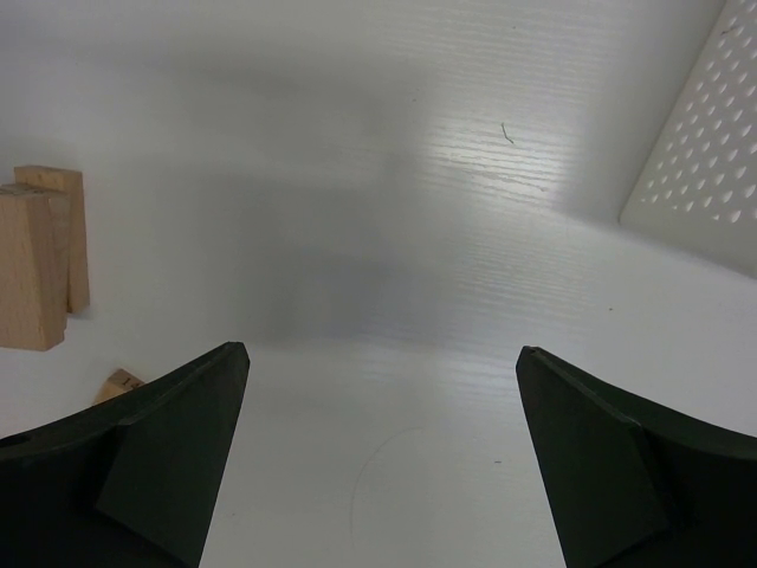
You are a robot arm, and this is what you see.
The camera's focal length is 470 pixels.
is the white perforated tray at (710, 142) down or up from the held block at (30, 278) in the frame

Up.

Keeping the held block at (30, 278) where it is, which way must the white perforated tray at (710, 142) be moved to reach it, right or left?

Left.

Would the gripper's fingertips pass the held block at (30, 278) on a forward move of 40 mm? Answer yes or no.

No.

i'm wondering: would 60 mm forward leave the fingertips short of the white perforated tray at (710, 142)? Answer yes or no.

Yes.

